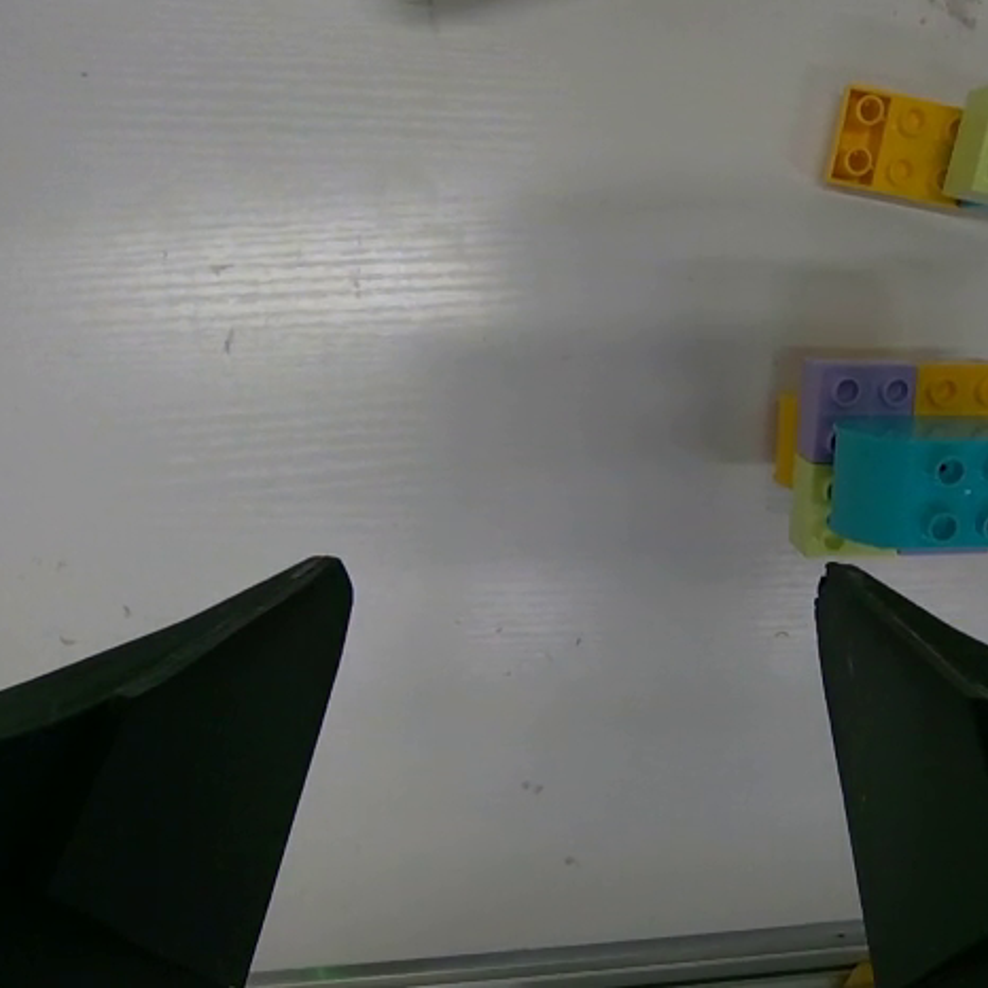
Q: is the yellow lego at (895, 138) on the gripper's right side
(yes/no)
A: yes
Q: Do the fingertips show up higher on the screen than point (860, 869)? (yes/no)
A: yes
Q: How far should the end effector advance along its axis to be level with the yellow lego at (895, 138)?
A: 18.5 centimetres
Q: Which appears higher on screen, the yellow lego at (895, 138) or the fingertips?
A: the yellow lego at (895, 138)
